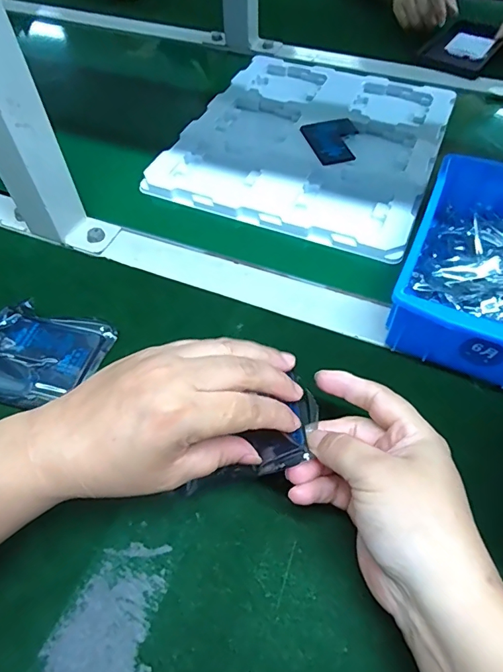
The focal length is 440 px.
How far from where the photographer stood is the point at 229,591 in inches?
9.97

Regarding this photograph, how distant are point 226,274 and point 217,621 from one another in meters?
0.268

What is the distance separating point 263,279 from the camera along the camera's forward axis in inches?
15.78

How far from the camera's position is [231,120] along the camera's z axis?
55.1 cm

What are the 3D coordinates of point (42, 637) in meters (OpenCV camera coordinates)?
(-0.114, 0.163, 0.241)

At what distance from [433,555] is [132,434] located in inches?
5.55

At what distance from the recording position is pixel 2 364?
34.2 centimetres

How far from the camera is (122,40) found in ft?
2.850

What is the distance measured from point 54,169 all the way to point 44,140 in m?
0.027

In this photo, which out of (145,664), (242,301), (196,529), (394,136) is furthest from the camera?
(394,136)

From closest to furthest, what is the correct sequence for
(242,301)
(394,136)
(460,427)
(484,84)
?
(460,427) < (242,301) < (394,136) < (484,84)

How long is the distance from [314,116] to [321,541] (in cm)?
48.1

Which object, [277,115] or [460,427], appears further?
[277,115]

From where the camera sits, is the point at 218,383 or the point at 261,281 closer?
the point at 218,383

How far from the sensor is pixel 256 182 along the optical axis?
0.460 m

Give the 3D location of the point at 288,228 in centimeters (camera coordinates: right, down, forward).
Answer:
(3.6, -10.5, 43.1)

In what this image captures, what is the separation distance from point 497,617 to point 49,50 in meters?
1.059

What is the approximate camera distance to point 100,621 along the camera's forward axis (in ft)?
0.803

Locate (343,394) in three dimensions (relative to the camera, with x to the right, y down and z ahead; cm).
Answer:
(5.6, 3.6, 27.2)

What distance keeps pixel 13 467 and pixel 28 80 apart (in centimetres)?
28.7

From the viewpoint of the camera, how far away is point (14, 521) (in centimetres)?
21.5

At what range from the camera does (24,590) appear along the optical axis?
25.5 cm
